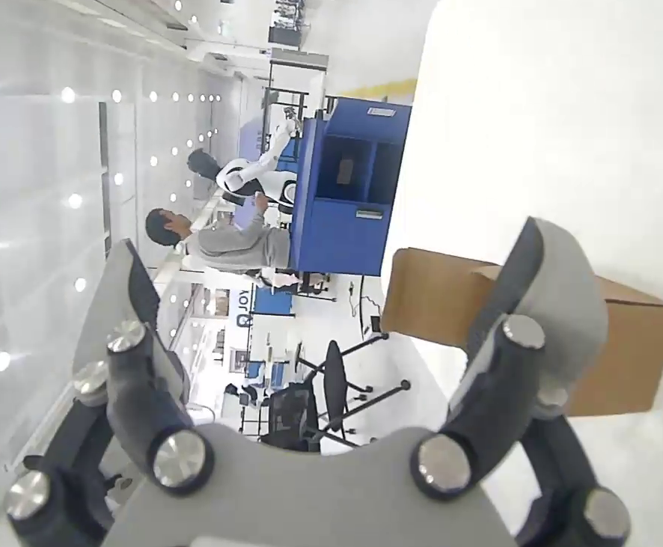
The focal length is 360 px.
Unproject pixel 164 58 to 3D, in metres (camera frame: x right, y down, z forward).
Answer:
(-2.988, -3.911, 5.821)

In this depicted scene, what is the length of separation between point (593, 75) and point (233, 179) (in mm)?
2021

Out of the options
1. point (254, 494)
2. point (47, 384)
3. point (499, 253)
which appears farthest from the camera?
point (47, 384)

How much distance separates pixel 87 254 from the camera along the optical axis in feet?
16.317

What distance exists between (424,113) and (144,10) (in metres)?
6.935

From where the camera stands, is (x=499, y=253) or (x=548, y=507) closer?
(x=548, y=507)

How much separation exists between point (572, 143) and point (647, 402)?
225 millimetres

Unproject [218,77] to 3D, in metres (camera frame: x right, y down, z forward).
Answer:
(-2.061, -3.736, 6.239)

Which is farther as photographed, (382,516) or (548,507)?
(548,507)

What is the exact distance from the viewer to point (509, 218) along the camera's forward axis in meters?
0.420

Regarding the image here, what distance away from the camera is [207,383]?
545.3cm

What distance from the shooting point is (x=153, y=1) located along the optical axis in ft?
16.109

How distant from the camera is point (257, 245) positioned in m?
2.028

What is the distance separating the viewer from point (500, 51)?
1.424 feet

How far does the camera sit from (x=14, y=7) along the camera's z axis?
3.211m

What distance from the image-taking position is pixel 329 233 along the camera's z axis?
1.438 metres

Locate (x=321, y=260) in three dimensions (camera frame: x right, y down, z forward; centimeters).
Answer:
(-1.4, -6.3, 149.3)

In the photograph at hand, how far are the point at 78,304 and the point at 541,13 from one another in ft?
19.458

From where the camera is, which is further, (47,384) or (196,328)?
(196,328)

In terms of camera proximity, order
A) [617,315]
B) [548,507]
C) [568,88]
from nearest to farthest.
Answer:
[548,507]
[617,315]
[568,88]

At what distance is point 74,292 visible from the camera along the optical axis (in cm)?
481.1

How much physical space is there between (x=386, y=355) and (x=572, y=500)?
9.148ft

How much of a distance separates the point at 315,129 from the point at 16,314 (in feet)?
15.050
